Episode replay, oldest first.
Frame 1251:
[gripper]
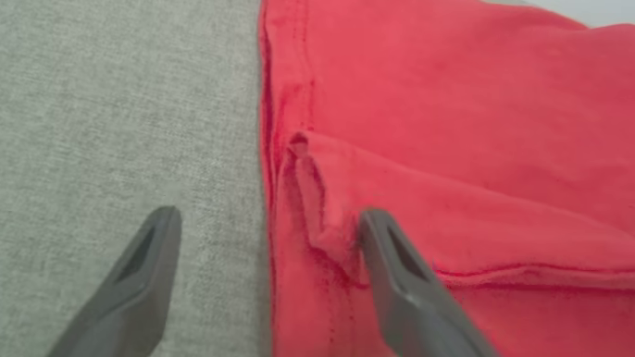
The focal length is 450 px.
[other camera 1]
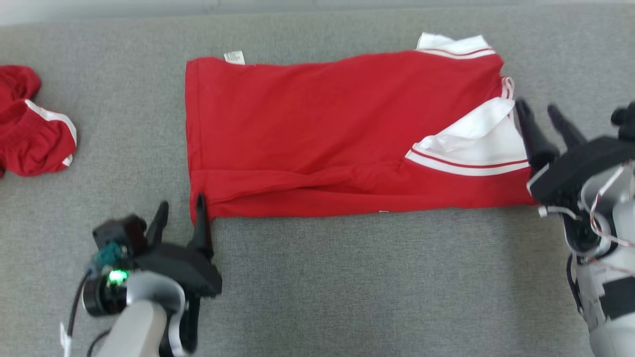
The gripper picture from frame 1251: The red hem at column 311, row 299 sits 11.4 cm from the camera.
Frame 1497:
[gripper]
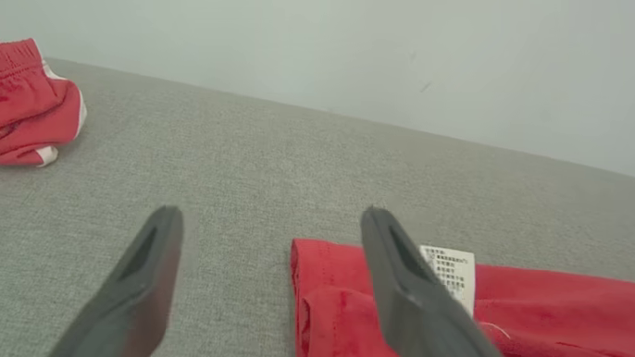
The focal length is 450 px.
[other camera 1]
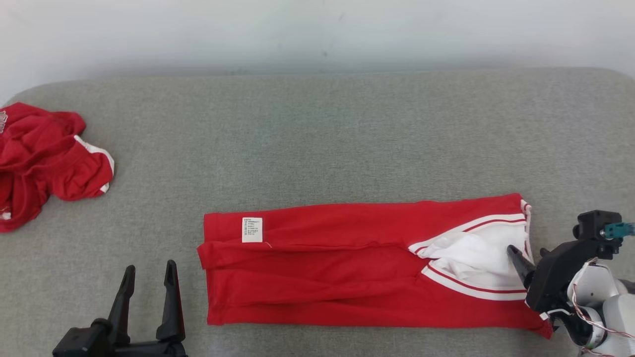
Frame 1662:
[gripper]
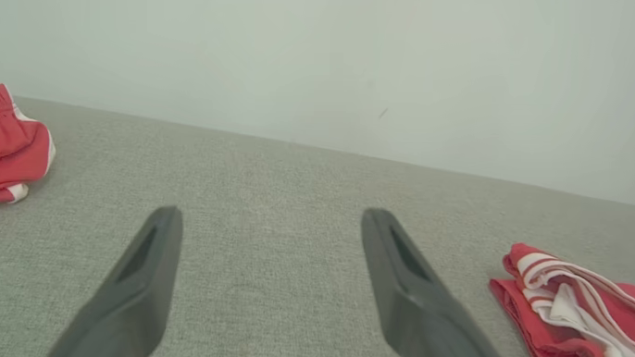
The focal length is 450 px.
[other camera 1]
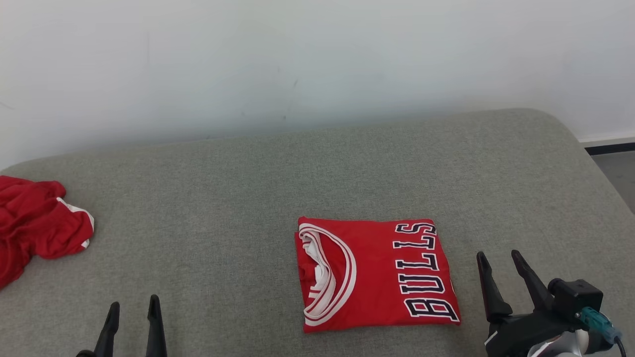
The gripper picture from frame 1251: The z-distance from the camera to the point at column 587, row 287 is 14.2 cm.
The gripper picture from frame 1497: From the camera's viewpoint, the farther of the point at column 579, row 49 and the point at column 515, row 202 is the point at column 579, row 49.
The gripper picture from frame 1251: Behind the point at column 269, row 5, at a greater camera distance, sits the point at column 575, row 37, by 6.9 cm.
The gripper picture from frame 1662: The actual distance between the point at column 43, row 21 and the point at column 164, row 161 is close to 35.1 cm.
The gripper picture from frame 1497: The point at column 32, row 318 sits 17.2 cm from the camera.
